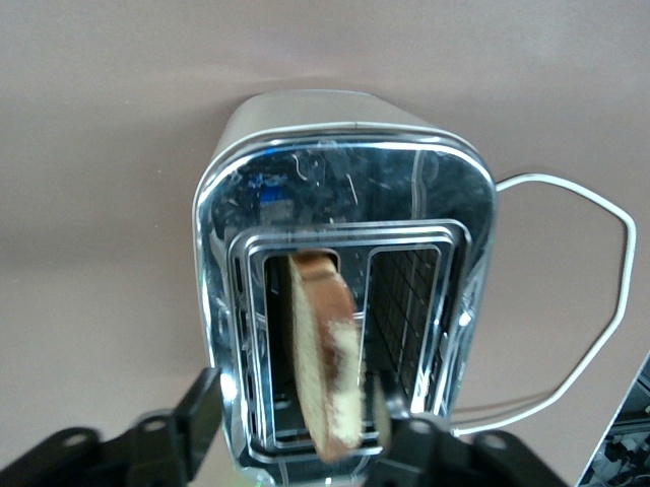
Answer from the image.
1. How far left/right, up/down and in/out from the fingertips is the toaster? Give it in m.
right: 0.020 m, then up: 0.076 m, then forward: 0.025 m
2. The bread within 0.03 m of the fingers' ends?
yes
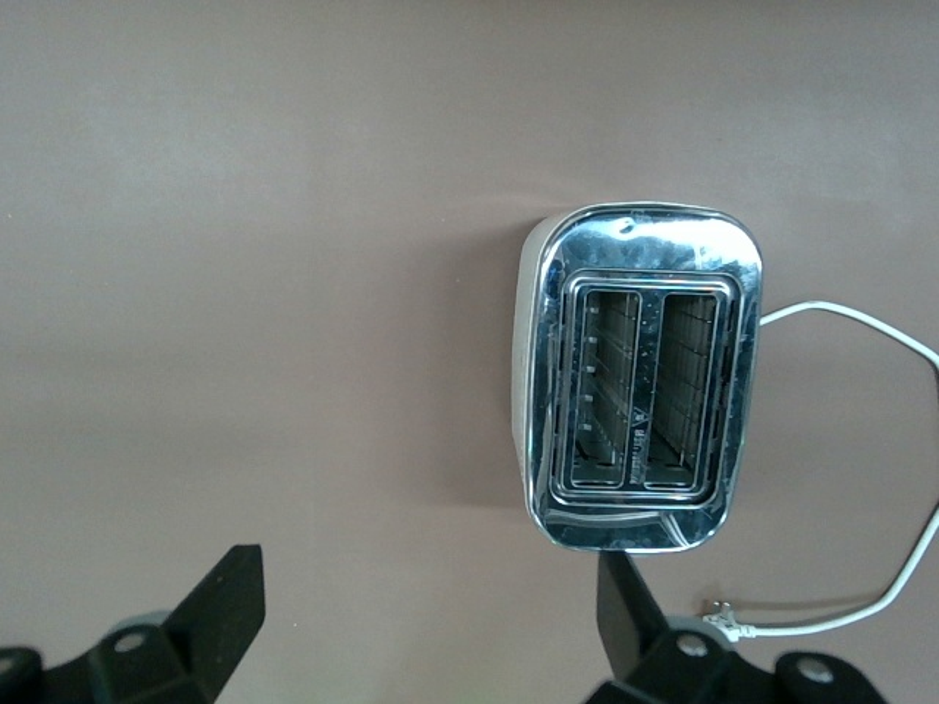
3. How far left/right, up/down and in/out from the fingertips is the toaster at 638,374? Give it in m.
right: 0.126 m, then up: 0.020 m, then forward: 0.227 m
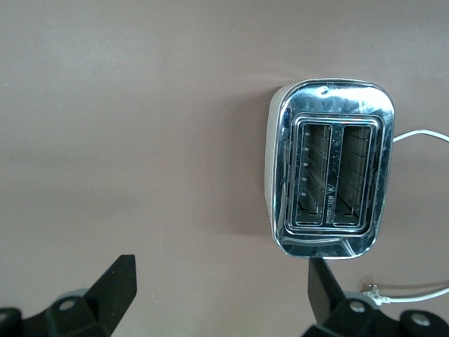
4. How far left/right, up/down and in/out from the fingertips is the toaster at 330,166? Give it in m.
right: 0.128 m, then up: 0.020 m, then forward: 0.228 m
